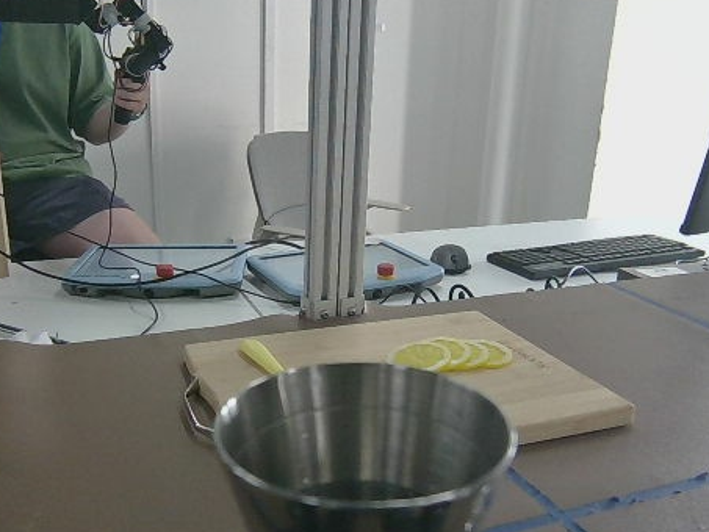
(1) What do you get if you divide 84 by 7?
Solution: 84 divided by 7 is 12.
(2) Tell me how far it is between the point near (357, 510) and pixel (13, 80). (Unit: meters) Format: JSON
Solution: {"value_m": 1.620}
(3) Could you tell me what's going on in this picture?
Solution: A shiny metal container stands on a brown table in front of a wooden board with yellow citrus slices, while a person in a green shirt holds a black device in the background near a desk with a keyboard and mouse.
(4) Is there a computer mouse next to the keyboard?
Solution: Yes, a dark mouse sits to the left of the keyboard.
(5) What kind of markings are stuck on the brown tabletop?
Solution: There are strips of blue tape on it, some of them crossing.
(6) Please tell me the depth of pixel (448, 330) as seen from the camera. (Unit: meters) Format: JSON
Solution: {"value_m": 0.757}
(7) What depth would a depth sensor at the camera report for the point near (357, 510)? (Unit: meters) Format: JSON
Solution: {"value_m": 0.171}
